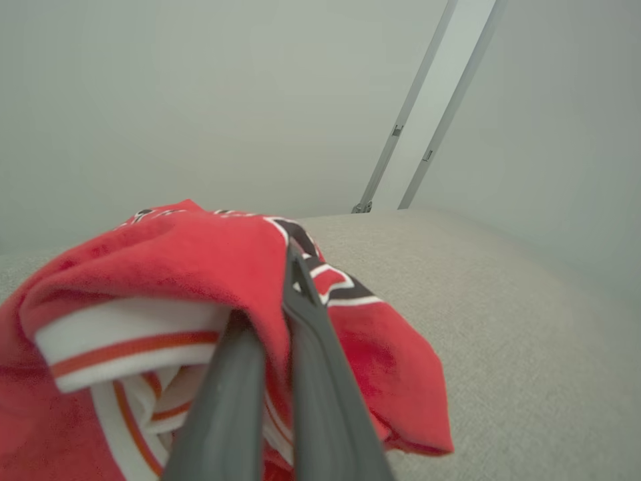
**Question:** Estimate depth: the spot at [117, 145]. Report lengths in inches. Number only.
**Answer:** 19.2

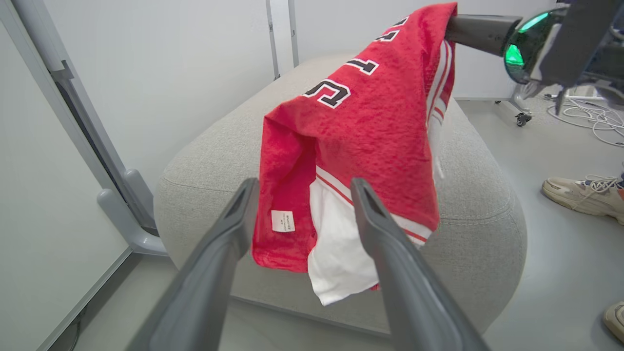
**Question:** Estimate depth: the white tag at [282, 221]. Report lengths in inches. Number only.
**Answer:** 10.6

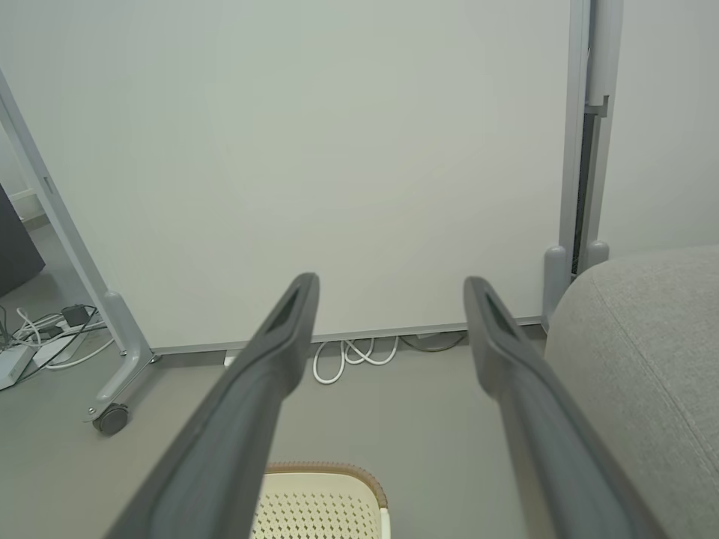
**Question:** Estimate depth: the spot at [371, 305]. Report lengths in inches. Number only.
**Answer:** 30.9

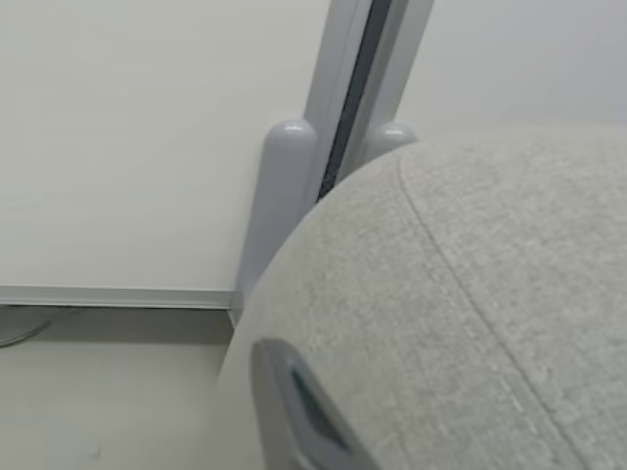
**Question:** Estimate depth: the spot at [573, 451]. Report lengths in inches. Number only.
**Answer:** 5.7

